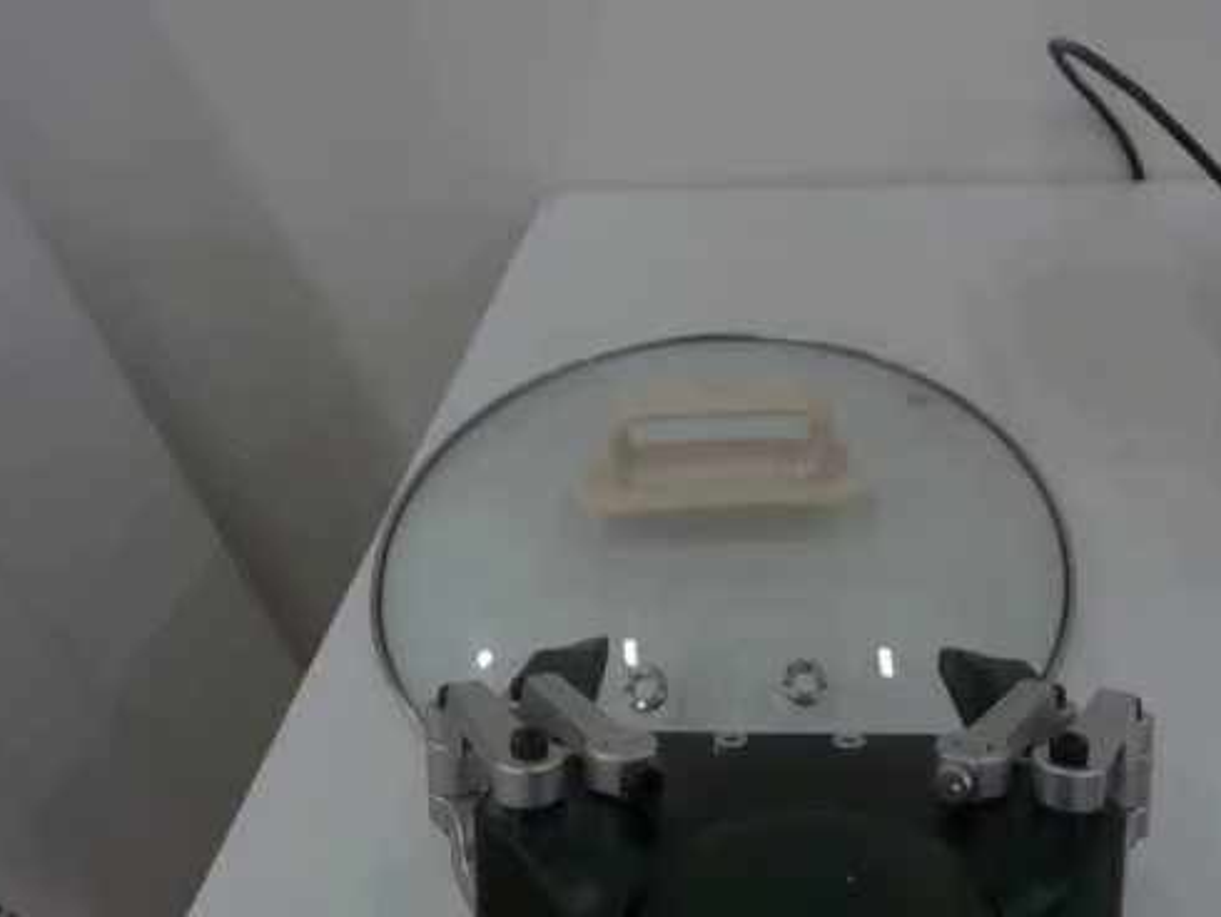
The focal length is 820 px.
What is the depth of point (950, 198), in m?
0.603
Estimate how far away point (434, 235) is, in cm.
65.1
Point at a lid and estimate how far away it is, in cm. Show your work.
Position in the image: (863, 551)
Endpoints: (387, 534), (1062, 534)
Span in pixels = 1062 - 387 = 675 px
Real span: about 28.1 cm
Distance from the camera = focal length * real span / span in pixels = 820 * 28.1 / 675 = 34.1 cm
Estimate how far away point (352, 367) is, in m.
0.729
